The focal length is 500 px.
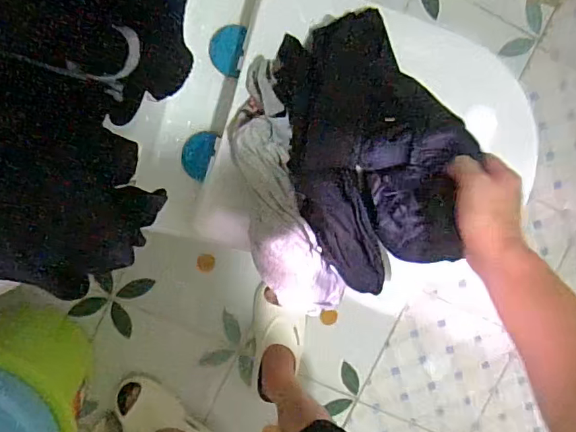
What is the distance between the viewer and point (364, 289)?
2.004 ft

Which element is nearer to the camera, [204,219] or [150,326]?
[204,219]

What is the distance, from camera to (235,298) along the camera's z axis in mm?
1110

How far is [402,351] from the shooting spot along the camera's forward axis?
116.8cm

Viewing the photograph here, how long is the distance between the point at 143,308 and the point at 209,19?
0.686m

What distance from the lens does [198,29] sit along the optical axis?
24.12 inches

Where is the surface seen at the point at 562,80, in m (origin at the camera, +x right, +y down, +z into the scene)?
(0.602, -0.298, 1.093)

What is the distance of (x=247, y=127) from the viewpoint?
55.0 centimetres

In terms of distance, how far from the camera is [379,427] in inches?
47.06

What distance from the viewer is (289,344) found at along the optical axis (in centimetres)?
106.3

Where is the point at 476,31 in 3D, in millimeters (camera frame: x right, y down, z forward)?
(413, -406, 1087)

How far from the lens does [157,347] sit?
1.101 metres

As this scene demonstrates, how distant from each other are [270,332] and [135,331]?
29.4 centimetres

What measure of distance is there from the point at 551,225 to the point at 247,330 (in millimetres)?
727

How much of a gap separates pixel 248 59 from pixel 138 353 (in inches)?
29.91

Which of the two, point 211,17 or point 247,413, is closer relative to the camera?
point 211,17

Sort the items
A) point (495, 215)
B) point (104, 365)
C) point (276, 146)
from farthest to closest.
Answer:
point (104, 365) → point (276, 146) → point (495, 215)

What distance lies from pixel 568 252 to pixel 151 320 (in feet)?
3.129

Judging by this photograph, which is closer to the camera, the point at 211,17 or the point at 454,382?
the point at 211,17

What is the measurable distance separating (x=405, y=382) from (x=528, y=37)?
0.817 metres

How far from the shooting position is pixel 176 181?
0.641 m

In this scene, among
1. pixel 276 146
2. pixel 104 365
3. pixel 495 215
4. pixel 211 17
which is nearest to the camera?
pixel 495 215

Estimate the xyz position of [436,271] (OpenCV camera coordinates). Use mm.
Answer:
(331, 123, 1129)
